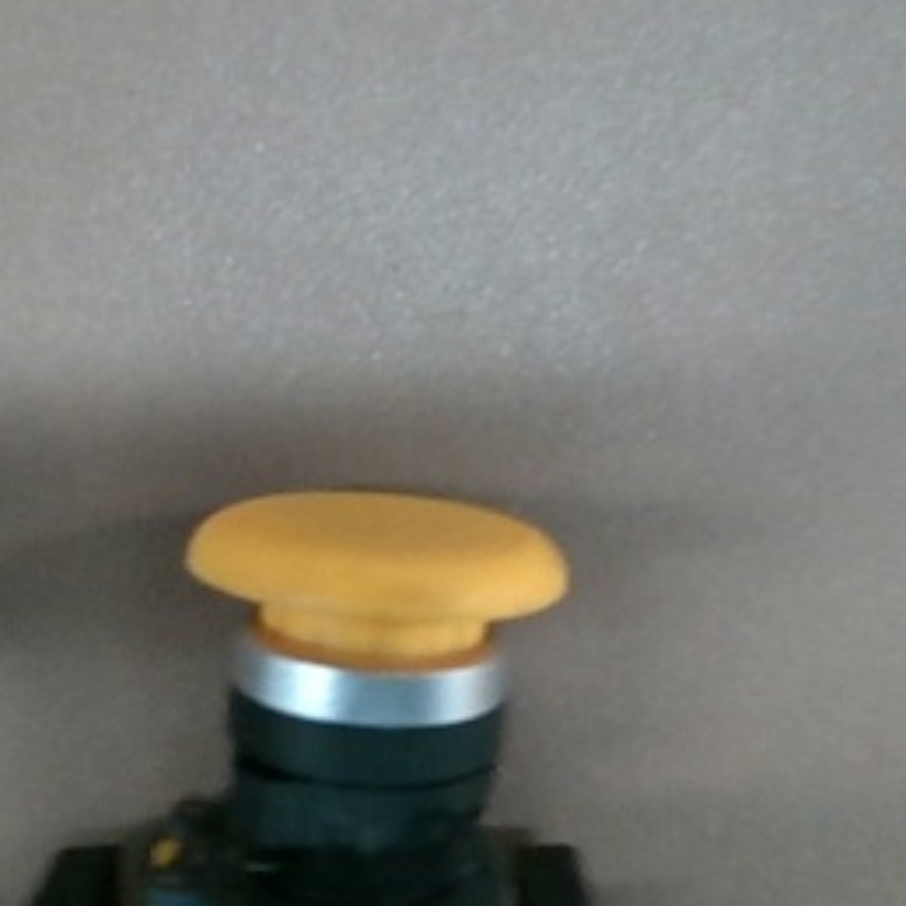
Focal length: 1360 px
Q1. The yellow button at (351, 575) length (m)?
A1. 0.039 m

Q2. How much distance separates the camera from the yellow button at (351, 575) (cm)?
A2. 14.0 cm

